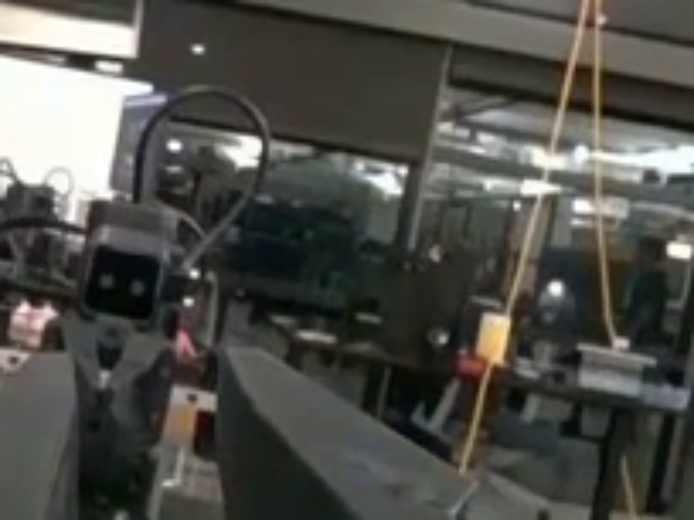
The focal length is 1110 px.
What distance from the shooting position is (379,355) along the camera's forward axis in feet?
15.139

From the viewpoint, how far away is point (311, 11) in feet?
15.711

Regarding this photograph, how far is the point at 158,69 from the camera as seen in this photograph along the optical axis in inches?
184.04

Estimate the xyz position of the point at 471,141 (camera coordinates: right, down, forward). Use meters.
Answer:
(0.491, -0.511, 4.960)

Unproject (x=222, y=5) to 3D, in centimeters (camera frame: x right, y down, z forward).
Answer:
(-53.4, -109.0, 471.5)

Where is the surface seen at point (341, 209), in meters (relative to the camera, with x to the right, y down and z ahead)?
(-0.045, -0.219, 4.826)

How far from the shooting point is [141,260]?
0.626 meters

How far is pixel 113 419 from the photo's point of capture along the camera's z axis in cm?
57.8

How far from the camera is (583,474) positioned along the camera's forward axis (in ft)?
16.354

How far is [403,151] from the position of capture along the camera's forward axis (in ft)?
16.046

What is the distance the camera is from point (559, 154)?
5035mm

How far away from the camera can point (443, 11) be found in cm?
490.7
